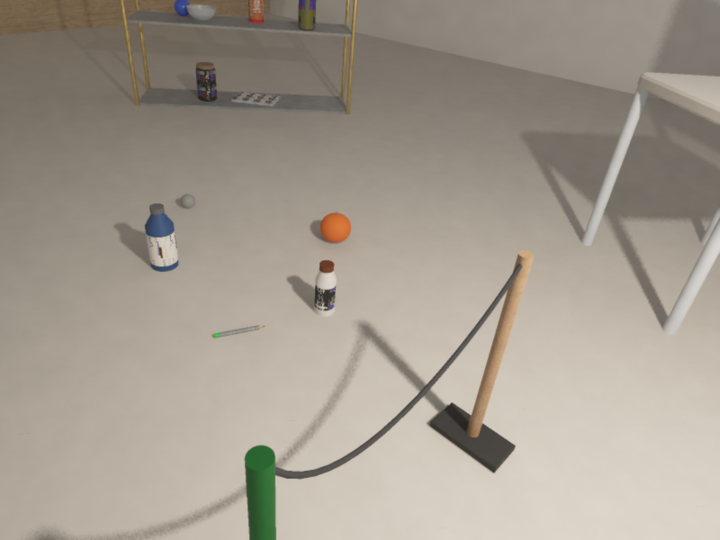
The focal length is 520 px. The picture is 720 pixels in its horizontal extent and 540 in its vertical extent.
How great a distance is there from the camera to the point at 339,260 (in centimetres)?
130.1

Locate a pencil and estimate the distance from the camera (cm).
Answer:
[238,331], 104.0 cm

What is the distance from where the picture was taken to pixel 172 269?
1209 mm

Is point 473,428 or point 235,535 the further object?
point 473,428

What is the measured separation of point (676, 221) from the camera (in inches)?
65.00

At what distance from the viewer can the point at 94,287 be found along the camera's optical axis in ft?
3.711

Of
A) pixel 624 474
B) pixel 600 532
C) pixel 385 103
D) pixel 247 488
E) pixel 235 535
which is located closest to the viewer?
pixel 247 488

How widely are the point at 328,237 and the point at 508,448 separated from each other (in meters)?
0.696

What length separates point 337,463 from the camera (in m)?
0.520

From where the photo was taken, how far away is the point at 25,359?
3.086ft

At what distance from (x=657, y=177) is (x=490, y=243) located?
37.80 inches

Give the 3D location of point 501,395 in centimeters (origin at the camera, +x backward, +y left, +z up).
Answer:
(-96.2, -26.0, -23.0)

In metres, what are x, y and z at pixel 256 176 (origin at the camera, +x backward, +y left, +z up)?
(-1.676, 0.329, 0.297)

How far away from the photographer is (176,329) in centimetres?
103.9

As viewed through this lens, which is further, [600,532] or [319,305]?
[319,305]

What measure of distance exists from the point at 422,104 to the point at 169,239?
1.700 metres

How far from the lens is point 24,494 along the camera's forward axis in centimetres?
73.0

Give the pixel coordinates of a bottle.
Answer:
[161, 239]

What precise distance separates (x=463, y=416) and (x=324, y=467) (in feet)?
1.466
